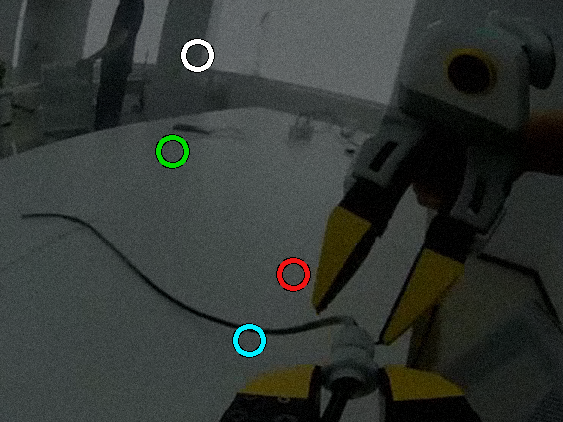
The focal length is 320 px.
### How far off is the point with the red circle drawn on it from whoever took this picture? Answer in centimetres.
49.2 centimeters.

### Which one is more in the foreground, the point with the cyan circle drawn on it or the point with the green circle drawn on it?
The point with the cyan circle drawn on it.

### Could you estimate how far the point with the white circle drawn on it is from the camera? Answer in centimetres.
282.8 centimeters.

